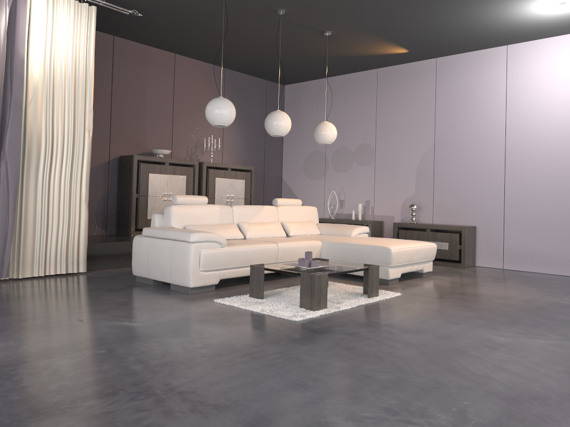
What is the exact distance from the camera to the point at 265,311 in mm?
3614

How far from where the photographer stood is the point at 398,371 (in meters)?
2.44

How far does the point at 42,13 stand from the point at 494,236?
5.99m

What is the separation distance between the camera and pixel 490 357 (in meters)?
2.71

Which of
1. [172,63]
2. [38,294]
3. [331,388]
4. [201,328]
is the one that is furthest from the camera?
[172,63]

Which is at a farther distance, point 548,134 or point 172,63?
point 172,63

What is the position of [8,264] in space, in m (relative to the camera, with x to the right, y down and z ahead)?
(-2.51, 0.68, 4.46)

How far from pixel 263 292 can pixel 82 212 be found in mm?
2349

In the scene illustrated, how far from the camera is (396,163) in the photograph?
301 inches

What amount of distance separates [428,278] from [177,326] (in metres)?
3.32

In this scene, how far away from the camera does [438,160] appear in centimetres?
720

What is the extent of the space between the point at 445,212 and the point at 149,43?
4865 millimetres

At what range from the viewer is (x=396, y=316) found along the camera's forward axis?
3.62m

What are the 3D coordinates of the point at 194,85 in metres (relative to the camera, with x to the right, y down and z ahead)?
(-1.41, -1.62, 7.70)

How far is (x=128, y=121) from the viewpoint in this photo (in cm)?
686

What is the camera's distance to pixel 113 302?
12.5 ft

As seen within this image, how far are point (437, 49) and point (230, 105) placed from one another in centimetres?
353

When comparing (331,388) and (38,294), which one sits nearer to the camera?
(331,388)

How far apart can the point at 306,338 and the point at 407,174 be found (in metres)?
5.00

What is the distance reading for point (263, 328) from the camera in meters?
3.18

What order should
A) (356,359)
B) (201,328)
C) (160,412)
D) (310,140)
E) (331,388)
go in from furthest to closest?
(310,140), (201,328), (356,359), (331,388), (160,412)

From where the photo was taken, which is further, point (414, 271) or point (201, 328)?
point (414, 271)

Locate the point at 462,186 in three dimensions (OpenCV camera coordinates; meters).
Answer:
(2.51, -0.04, 6.94)
